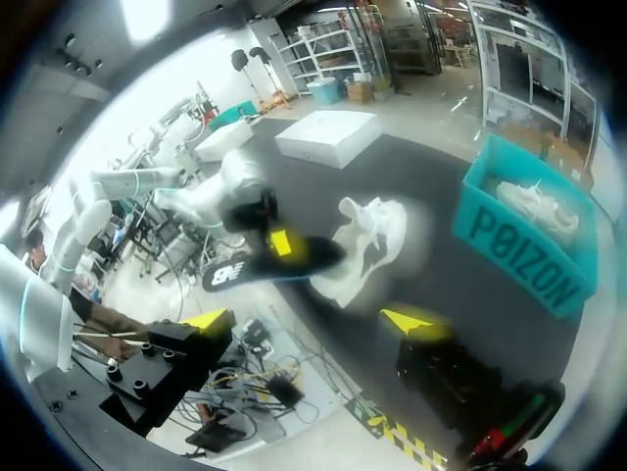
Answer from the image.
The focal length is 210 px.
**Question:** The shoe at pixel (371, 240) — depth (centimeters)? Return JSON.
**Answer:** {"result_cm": 39.2}

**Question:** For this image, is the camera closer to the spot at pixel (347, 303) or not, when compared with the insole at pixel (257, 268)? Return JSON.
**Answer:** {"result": false}

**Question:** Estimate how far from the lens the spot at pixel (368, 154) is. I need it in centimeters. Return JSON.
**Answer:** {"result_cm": 70.6}

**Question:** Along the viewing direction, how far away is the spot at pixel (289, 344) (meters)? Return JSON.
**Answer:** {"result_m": 1.038}

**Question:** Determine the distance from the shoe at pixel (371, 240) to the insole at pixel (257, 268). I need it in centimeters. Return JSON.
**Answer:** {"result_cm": 22.2}

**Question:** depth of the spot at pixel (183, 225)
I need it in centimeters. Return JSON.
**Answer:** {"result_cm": 199.0}

